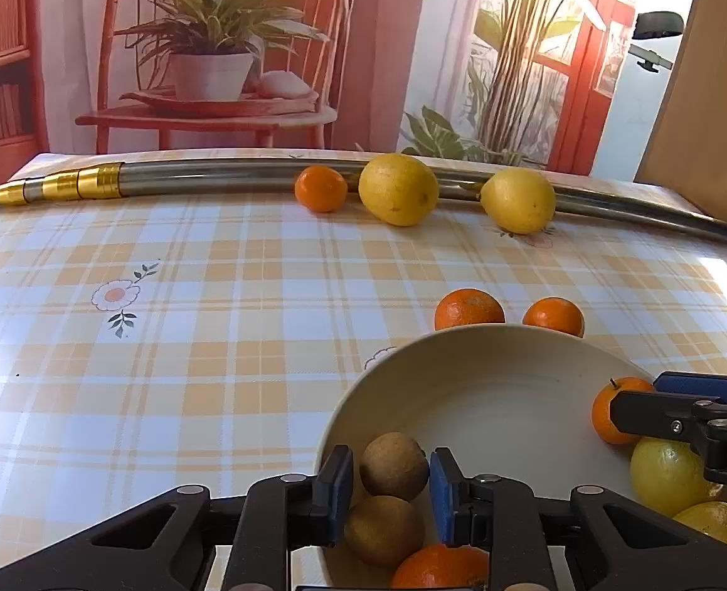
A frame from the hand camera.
Which one is deeper in the image, the cream bowl at [492, 349] or the long metal pole at [209, 179]?
=> The long metal pole.
Which one is deeper in the image, point [244, 221] or the checked tablecloth at [147, 361]?
=> Point [244, 221].
Which one is deeper in the image, point [96, 161] or point [578, 436]?
=> Point [96, 161].
Which one is deeper in the image, point [564, 11] or point [472, 513]?
=> Point [564, 11].
Which one is deeper in the image, point [696, 548] or point [290, 268]?
=> Point [290, 268].
I'd like to know the distance between the checked tablecloth at [147, 361] and the cream bowl at [492, 349]. Measure in inches.
=> 6.8 inches.
